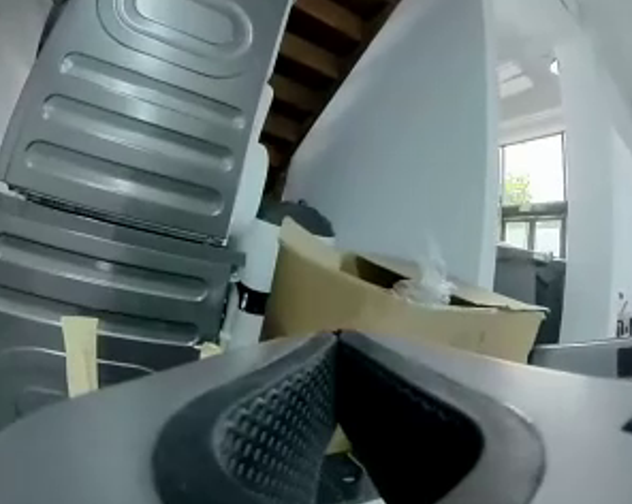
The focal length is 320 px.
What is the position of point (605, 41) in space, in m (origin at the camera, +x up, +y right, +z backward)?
(1.322, 2.006, -1.417)

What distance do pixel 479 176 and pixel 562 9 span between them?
1.279m

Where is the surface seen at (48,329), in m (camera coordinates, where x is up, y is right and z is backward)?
(-0.164, -0.482, -0.503)

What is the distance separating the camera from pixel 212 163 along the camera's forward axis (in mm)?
624

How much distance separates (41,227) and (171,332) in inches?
12.22

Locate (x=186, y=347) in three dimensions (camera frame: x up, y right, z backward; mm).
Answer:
(-197, -257, -636)

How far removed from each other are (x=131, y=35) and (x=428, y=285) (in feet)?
2.747

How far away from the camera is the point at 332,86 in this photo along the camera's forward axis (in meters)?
1.799

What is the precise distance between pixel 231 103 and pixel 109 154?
10.64 inches

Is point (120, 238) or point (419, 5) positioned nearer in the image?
point (120, 238)

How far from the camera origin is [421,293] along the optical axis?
0.713 meters

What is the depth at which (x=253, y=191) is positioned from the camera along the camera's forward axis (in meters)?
0.713

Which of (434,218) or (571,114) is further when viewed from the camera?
(571,114)

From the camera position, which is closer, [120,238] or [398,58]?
[120,238]

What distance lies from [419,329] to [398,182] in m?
0.965

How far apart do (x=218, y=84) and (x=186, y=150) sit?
16.3 centimetres

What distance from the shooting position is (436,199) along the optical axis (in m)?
1.195

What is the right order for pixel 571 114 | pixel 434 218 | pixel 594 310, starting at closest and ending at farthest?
pixel 434 218
pixel 594 310
pixel 571 114

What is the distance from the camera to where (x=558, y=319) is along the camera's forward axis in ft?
4.927

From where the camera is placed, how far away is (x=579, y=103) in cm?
135.9

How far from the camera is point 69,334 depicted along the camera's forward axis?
308 mm

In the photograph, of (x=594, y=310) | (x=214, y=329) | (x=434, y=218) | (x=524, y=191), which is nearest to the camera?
(x=214, y=329)

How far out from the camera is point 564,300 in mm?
1436
